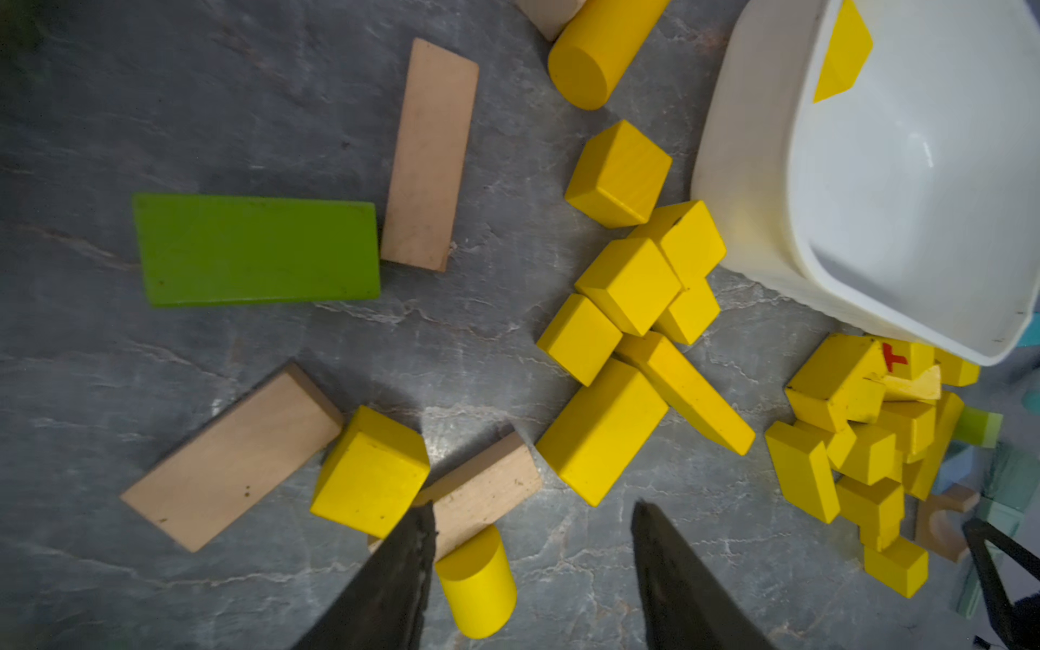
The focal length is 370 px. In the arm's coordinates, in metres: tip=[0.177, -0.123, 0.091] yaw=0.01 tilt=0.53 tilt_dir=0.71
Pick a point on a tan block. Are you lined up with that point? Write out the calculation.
Tan block: pixel (483, 483)
Spot straight below the gripper: (453, 413)
Error right in the image ≈ 0.009 m
Error up in the image ≈ -0.026 m
Image right, in the arm's axes = (cos(yaw), sin(yaw)) = (cos(0.01), sin(0.01)) = (1.000, 0.010)
Image up, in the arm's axes = (-sin(yaw), cos(yaw)) = (-0.010, 1.000)
Move = error right × image right + error up × image up = 0.009 × (1.000, 0.010) + (-0.026) × (-0.010, 1.000) = (0.009, -0.026) m
New position = tip + move = (0.177, -0.123) + (0.009, -0.026) = (0.186, -0.149) m
Distance to move = √(0.009² + (-0.026)²) = 0.028 m
Lined up (within 0.02 m)? 0.028 ≥ 0.02, so no
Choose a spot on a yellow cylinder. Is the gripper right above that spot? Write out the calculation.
Yellow cylinder: pixel (478, 586)
Spot straight below the gripper: (453, 413)
Error right in the image ≈ 0.001 m
Error up in the image ≈ -0.060 m
Image right, in the arm's axes = (cos(yaw), sin(yaw)) = (cos(0.01), sin(0.01)) = (1.000, 0.010)
Image up, in the arm's axes = (-sin(yaw), cos(yaw)) = (-0.010, 1.000)
Move = error right × image right + error up × image up = 0.001 × (1.000, 0.010) + (-0.060) × (-0.010, 1.000) = (0.002, -0.060) m
New position = tip + move = (0.177, -0.123) + (0.002, -0.060) = (0.179, -0.183) m
Distance to move = √(0.002² + (-0.060)²) = 0.060 m
Lined up (within 0.02 m)? 0.060 ≥ 0.02, so no
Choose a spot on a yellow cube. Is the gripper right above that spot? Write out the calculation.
Yellow cube: pixel (369, 472)
Spot straight below the gripper: (453, 413)
Error right in the image ≈ -0.037 m
Error up in the image ≈ -0.004 m
Image right, in the arm's axes = (cos(yaw), sin(yaw)) = (cos(0.01), sin(0.01)) = (1.000, 0.010)
Image up, in the arm's axes = (-sin(yaw), cos(yaw)) = (-0.010, 1.000)
Move = error right × image right + error up × image up = -0.037 × (1.000, 0.010) + (-0.004) × (-0.010, 1.000) = (-0.037, -0.004) m
New position = tip + move = (0.177, -0.123) + (-0.037, -0.004) = (0.140, -0.127) m
Distance to move = √((-0.037)² + (-0.004)²) = 0.037 m
Lined up (within 0.02 m)? 0.037 ≥ 0.02, so no
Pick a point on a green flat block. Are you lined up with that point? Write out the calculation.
Green flat block: pixel (255, 250)
Spot straight below the gripper: (453, 413)
Error right in the image ≈ -0.064 m
Error up in the image ≈ 0.068 m
Image right, in the arm's axes = (cos(yaw), sin(yaw)) = (cos(0.01), sin(0.01)) = (1.000, 0.010)
Image up, in the arm's axes = (-sin(yaw), cos(yaw)) = (-0.010, 1.000)
Move = error right × image right + error up × image up = -0.064 × (1.000, 0.010) + 0.068 × (-0.010, 1.000) = (-0.065, 0.067) m
New position = tip + move = (0.177, -0.123) + (-0.065, 0.067) = (0.112, -0.056) m
Distance to move = √((-0.065)² + 0.067²) = 0.093 m
Lined up (within 0.02 m)? 0.093 ≥ 0.02, so no
